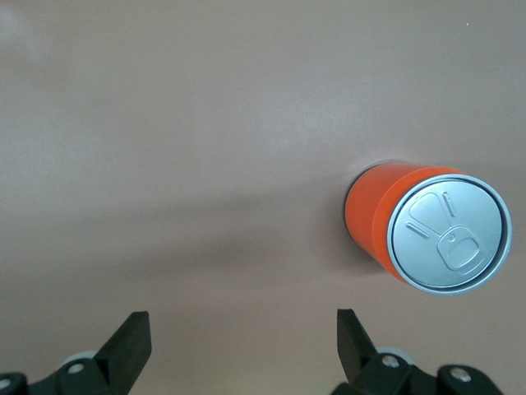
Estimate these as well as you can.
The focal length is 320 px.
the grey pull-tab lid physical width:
6.4 in
